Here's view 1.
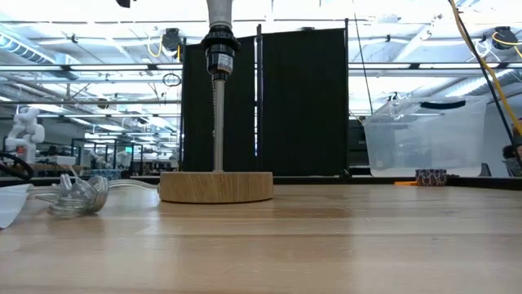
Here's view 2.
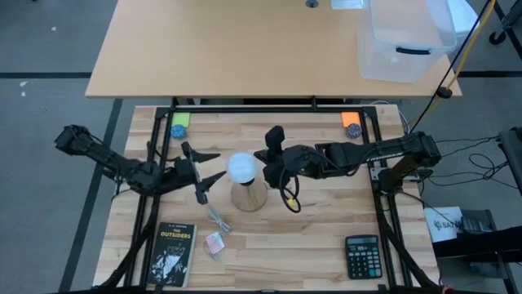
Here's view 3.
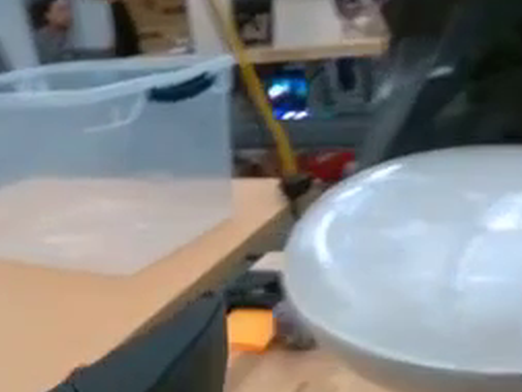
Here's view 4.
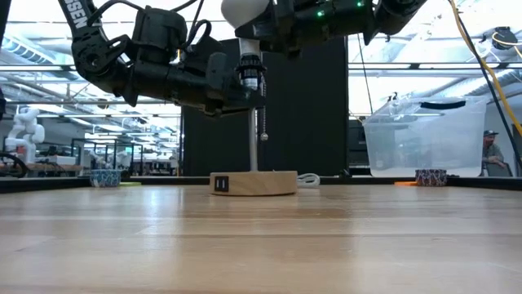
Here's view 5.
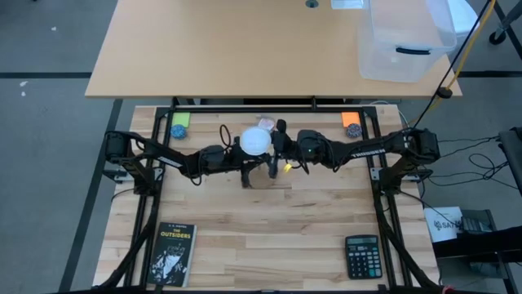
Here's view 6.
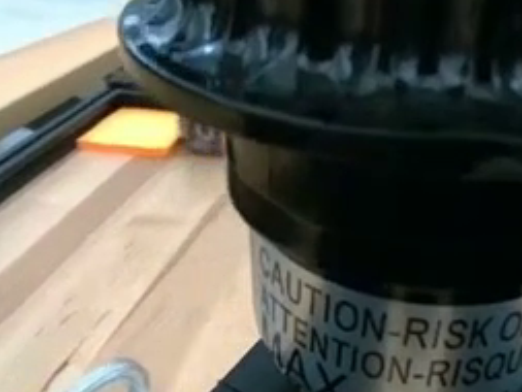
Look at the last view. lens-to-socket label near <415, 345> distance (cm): 6.3
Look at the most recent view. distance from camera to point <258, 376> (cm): 7.6
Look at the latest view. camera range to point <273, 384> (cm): 7.4
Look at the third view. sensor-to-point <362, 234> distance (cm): 15.1
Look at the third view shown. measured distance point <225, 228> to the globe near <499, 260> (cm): 99.7
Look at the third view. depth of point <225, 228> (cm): 112.6
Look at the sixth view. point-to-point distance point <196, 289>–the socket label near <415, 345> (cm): 27.8
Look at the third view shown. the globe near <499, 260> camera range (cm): 13.5
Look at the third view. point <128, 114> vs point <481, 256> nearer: point <481, 256>
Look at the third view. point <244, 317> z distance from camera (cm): 81.7
